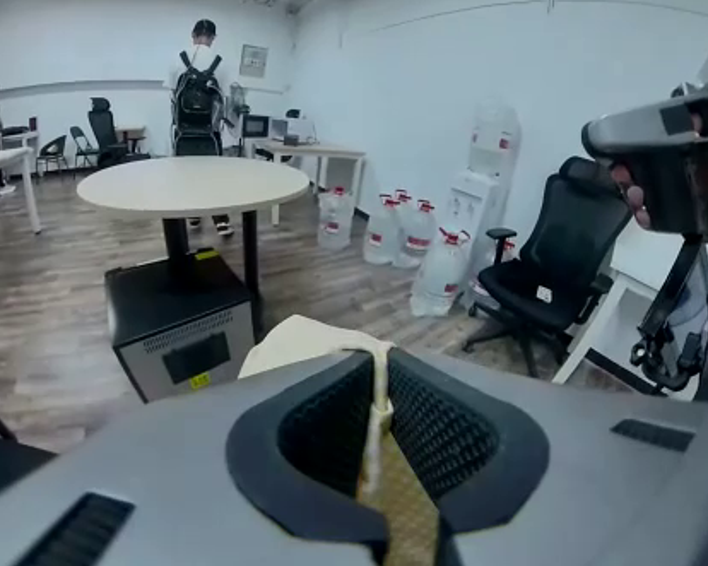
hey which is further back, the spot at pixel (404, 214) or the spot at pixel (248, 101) the spot at pixel (248, 101)
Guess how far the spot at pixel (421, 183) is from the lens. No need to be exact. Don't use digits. two hundred thirty-two centimetres
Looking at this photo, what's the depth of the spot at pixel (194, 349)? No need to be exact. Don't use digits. eighty-three centimetres
